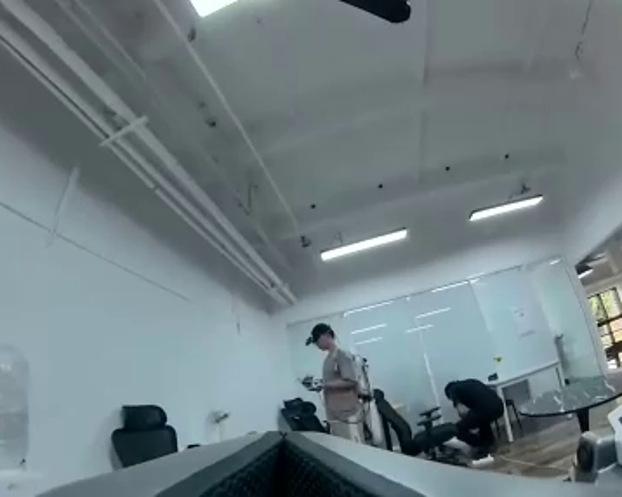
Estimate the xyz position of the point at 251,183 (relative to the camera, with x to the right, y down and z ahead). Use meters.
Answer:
(-0.754, -0.857, 3.368)

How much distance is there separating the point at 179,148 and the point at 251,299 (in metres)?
2.30

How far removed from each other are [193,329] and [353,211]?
107.51 inches

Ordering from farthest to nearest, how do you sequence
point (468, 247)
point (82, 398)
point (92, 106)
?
point (468, 247), point (92, 106), point (82, 398)

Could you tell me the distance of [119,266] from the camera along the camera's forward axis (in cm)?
157.4

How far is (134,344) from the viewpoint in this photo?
1.46 meters

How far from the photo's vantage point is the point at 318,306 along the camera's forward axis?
445.0 centimetres

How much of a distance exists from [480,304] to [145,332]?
4560 mm

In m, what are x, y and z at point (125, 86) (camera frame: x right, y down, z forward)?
(-1.428, -1.409, 1.743)

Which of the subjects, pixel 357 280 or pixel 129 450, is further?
pixel 357 280

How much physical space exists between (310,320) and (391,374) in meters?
1.60

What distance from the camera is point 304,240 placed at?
324.2cm

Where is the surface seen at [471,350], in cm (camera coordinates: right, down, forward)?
(252.1, 144.9, 358.3)

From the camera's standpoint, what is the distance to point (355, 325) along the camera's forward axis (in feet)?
13.65

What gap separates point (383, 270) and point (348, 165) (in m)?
1.92

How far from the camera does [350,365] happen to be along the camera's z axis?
216.7 centimetres

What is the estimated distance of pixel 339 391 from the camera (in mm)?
2082

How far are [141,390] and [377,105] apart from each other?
11.190 feet

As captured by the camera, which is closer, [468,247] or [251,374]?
[251,374]

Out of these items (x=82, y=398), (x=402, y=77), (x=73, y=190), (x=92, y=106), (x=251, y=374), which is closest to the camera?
(x=82, y=398)

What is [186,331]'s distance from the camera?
81.98 inches

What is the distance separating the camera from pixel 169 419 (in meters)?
1.46

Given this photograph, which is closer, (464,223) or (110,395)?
(110,395)
